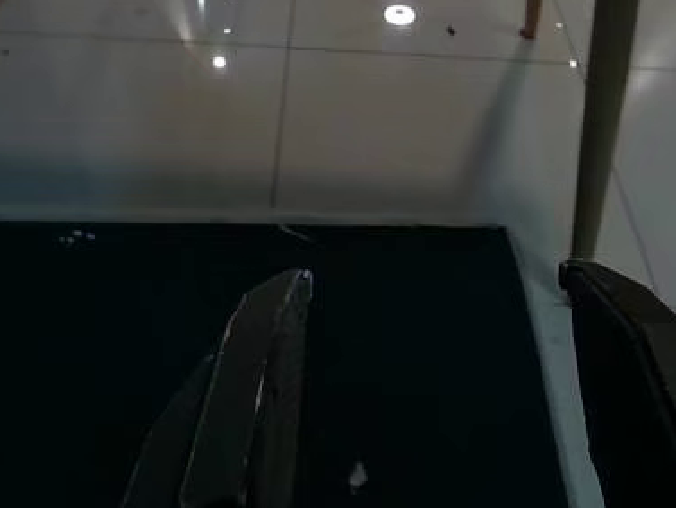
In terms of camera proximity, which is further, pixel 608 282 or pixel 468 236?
pixel 468 236

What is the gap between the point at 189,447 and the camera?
7.6 cm

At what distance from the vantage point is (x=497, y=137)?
122.8 centimetres

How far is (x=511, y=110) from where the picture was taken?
1.274m

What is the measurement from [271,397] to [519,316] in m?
0.955

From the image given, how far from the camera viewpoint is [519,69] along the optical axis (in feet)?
4.426

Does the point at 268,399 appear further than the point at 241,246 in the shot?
No

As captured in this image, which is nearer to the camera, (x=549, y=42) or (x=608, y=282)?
(x=608, y=282)

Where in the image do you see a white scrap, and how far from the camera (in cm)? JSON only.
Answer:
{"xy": [355, 480], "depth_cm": 85.9}

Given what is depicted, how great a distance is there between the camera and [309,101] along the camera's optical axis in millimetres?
1269

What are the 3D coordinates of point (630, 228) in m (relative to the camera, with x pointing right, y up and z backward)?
(0.456, 0.039, -1.117)

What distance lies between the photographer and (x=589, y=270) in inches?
4.00

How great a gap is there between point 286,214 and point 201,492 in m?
1.035

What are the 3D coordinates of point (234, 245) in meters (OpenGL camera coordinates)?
(-0.145, 0.014, -1.056)

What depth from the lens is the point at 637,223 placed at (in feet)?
3.693

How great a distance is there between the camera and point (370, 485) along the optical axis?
85.5 centimetres

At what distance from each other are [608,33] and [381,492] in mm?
561

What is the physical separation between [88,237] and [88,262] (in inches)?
1.77
